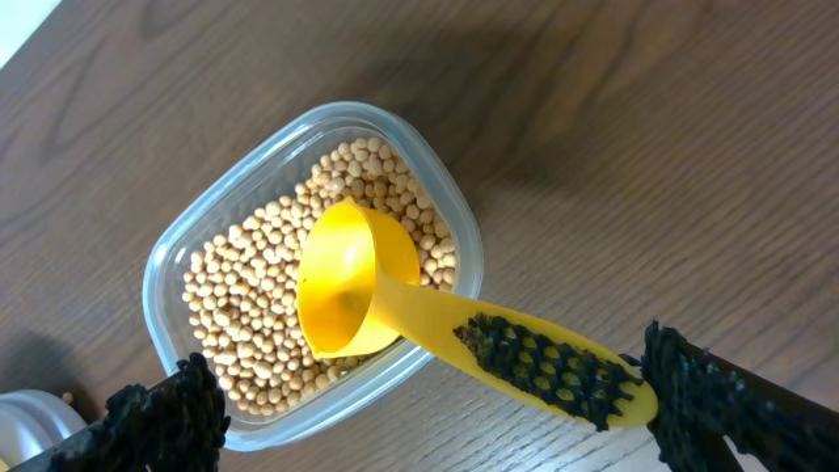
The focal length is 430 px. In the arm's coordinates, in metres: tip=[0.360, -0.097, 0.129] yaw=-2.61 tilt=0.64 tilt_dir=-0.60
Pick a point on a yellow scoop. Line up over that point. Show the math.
Yellow scoop: at (365, 327)
Spot straight below the gripper: (451, 364)
Gap right in the picture: about -0.037 m
Gap up in the picture: about 0.009 m
Picture right, in the arm's axes = (cos(yaw), sin(yaw)) = (cos(-2.61), sin(-2.61)) = (-0.862, -0.507)
Picture up, in the arm's axes = (-sin(yaw), cos(yaw)) = (0.507, -0.862)
Move = gap right * picture right + gap up * picture up = -0.037 * (-0.862, -0.507) + 0.009 * (0.507, -0.862) = (0.036, 0.011) m
Goal = tip + move = (0.360, -0.097) + (0.036, 0.011) = (0.396, -0.086) m
Length of the move = sqrt(0.036^2 + 0.011^2) = 0.038 m
Lined up to begin with (within 0.02 m)? 0.038 >= 0.02, so no
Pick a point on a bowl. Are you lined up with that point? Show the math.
Bowl: at (264, 176)
Spot straight below the gripper: (451, 364)
Gap right in the picture: about -0.098 m
Gap up in the picture: about 0.076 m
Picture right, in the arm's axes = (cos(yaw), sin(yaw)) = (cos(-2.61), sin(-2.61)) = (-0.862, -0.507)
Picture up, in the arm's axes = (-sin(yaw), cos(yaw)) = (0.507, -0.862)
Move = gap right * picture right + gap up * picture up = -0.098 * (-0.862, -0.507) + 0.076 * (0.507, -0.862) = (0.123, -0.016) m
Goal = tip + move = (0.360, -0.097) + (0.123, -0.016) = (0.483, -0.113) m
Length of the move = sqrt(0.123^2 + (-0.016)^2) = 0.124 m
Lined up (within 0.02 m)? 0.124 >= 0.02, so no
